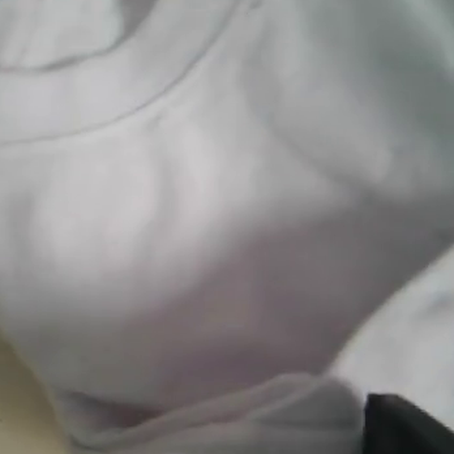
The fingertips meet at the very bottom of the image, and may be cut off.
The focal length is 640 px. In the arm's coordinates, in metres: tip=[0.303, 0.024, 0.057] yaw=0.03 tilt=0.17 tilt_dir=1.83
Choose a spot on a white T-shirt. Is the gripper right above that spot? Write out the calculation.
White T-shirt: at (185, 183)
Spot straight below the gripper: (177, 331)
Offset right in the picture ≈ 0.002 m
Offset up in the picture ≈ 0.043 m
Picture right, in the arm's axes = (cos(yaw), sin(yaw)) = (cos(0.03), sin(0.03)) = (1.000, 0.030)
Picture up, in the arm's axes = (-sin(yaw), cos(yaw)) = (-0.030, 1.000)
Move = offset right * picture right + offset up * picture up = 0.002 * (1.000, 0.030) + 0.043 * (-0.030, 1.000) = (0.001, 0.043) m
Goal = tip + move = (0.303, 0.024) + (0.001, 0.043) = (0.304, 0.067) m
Distance to move = sqrt(0.001^2 + 0.043^2) = 0.043 m
Lined up (within 0.02 m)? 0.043 >= 0.02, so no
